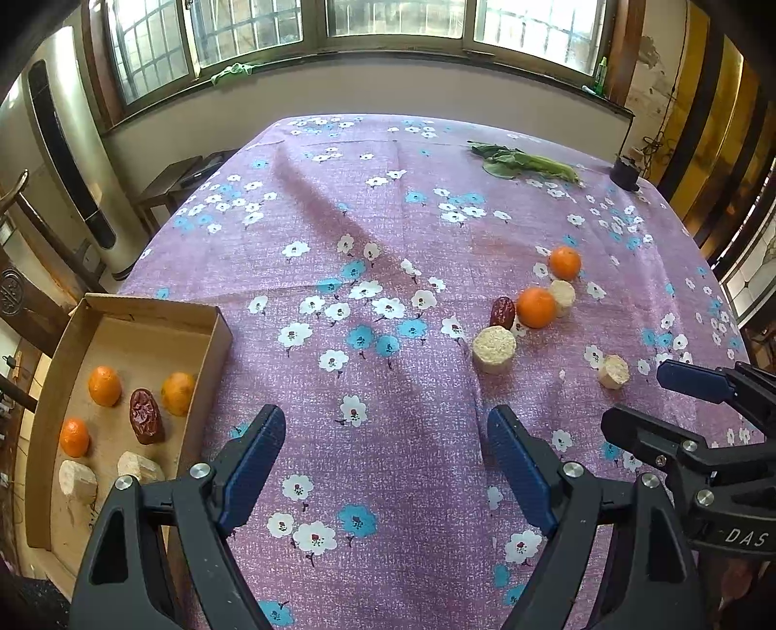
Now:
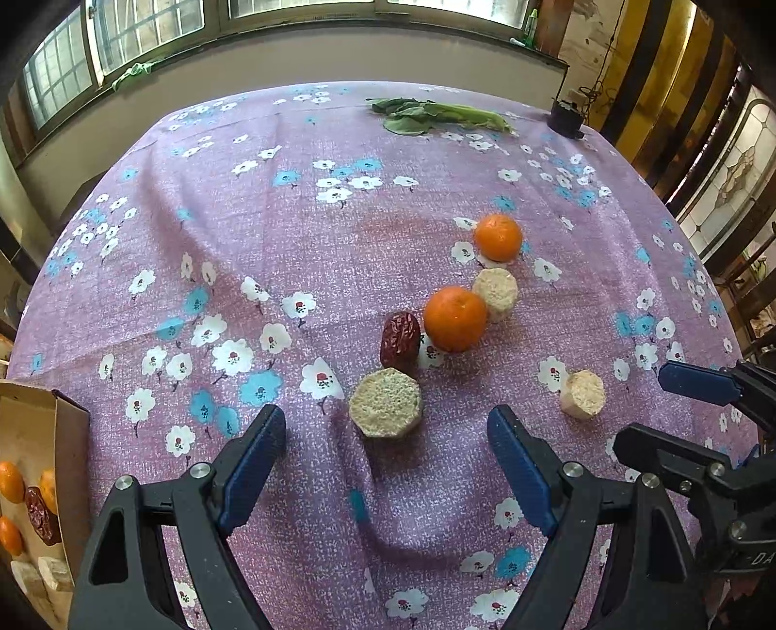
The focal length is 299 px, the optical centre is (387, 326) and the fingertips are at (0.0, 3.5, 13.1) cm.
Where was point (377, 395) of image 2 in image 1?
[490, 340]
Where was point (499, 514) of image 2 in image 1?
[555, 438]
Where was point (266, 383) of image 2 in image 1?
[415, 326]
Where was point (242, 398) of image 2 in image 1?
[399, 332]
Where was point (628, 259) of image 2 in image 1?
[658, 291]
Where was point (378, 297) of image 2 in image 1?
[486, 289]
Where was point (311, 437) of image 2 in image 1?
[452, 356]
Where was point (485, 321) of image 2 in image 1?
[554, 312]
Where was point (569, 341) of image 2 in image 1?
[607, 338]
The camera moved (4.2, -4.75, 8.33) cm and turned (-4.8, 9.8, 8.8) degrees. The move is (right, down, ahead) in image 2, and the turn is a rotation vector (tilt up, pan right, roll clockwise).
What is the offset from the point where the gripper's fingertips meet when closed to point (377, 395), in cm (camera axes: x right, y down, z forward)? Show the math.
In image 1: (490, 340)
Lens distortion: small
With the camera's turn undone = (490, 340) rotated by (4.8, -9.8, -8.8) degrees = (435, 303)
Disparity in y = 303 − 395 = -92 px
Pixels from centre = 303 − 326 = -23 px
Depth = (focal length × move down − pixels from centre × move ahead) / disparity = (299 × (-4.75) − (-23) × 8.33) / (-92) = (-1420.25 − (-191.59)) / (-92) = -1228.66 / (-92) = 13.4 cm
Right of the camera = (x − centre x) × depth / focal length = (377 − 387) × 13.4 / 299 = -0.4 cm
Down from the camera = (y − centre y) × depth / focal length = (395 − 326) × 13.4 / 299 = 3.1 cm
From the fingertips = (right, down, depth) − fingertips = (-0.4, 3.1, 13.4) − (0.0, 3.5, 13.1) = (-0.4, -0.4, 0.3) cm
Between the fingers? yes
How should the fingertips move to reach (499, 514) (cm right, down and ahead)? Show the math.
In image 1: (555, 438)
Lens distortion: too large to triangulate
Depth by eye ≈ 12.0 cm
Right of the camera ≈ 5.6 cm
Down from the camera ≈ 9.4 cm
From the fingertips = (right, down, depth) − fingertips = (5.6, 9.4, 12.0) − (0.0, 3.5, 13.1) = (5.6, 5.9, -1.1) cm
Between the fingers? no
